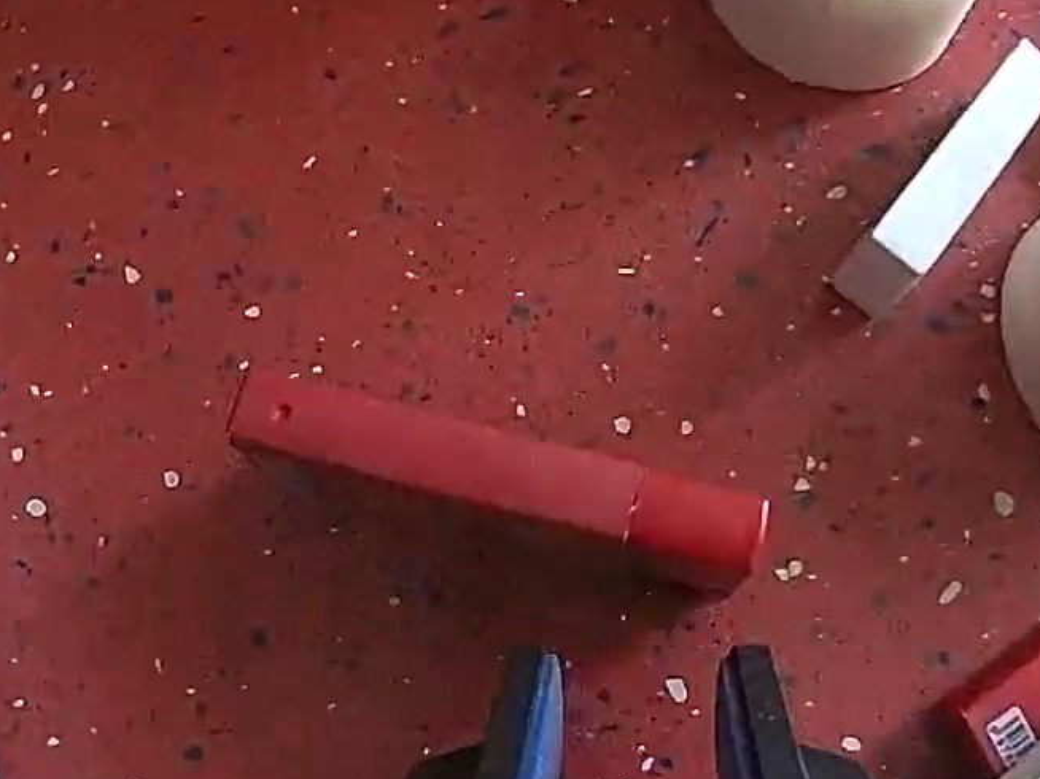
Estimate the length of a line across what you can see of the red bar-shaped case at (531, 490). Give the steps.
Real span ≈ 6.7 cm
Opposite edges: (229, 412), (763, 551)
Span in the image = √((763 - 229)² + (551 - 412)²) = 552 px
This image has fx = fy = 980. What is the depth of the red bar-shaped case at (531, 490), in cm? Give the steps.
Depth = focal length · real span / span in the image = 980 · 6.7 / 552 = 11.9 cm
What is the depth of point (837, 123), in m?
0.154
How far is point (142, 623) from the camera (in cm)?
13.6
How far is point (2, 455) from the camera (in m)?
0.137
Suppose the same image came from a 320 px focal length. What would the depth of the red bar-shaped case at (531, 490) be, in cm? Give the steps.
Depth = focal length · real span / span in the image = 320 · 6.7 / 552 = 3.9 cm
